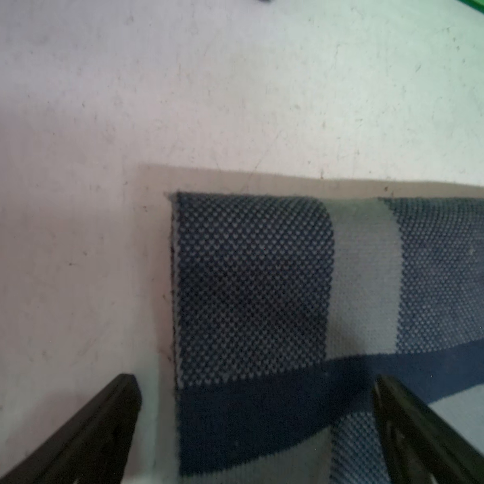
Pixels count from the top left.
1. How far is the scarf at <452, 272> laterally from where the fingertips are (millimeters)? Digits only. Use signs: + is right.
80
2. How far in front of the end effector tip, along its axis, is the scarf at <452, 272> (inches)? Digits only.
1.1
